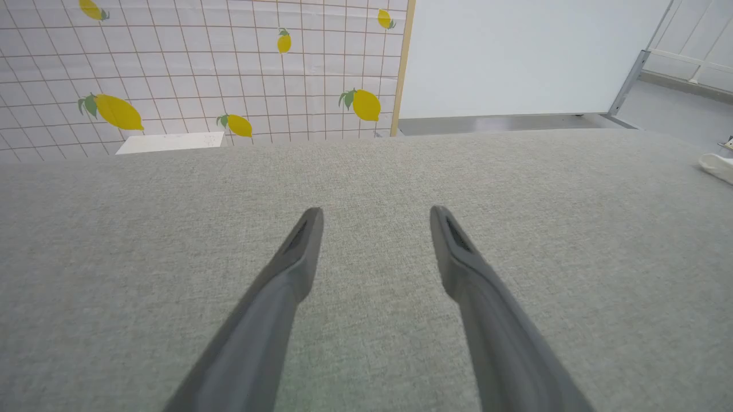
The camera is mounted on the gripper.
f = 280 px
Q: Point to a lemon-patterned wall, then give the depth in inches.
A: (171, 58), 23.6 inches
